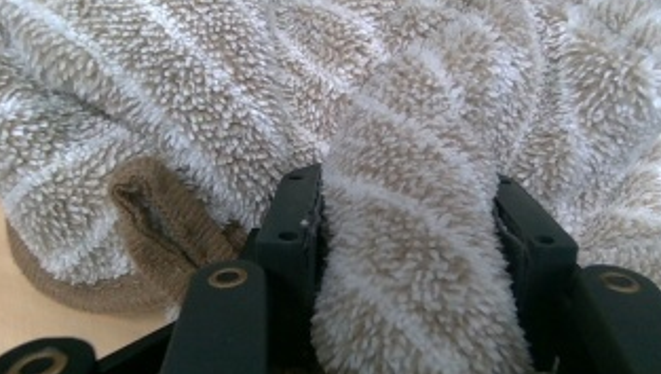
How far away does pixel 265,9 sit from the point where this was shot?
0.099 metres
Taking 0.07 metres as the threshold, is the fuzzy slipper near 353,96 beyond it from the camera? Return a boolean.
true
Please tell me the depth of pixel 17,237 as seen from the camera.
0.107 metres
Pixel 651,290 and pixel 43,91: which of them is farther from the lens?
pixel 43,91
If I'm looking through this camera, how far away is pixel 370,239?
0.076 metres
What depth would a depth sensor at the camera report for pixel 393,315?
0.067 metres
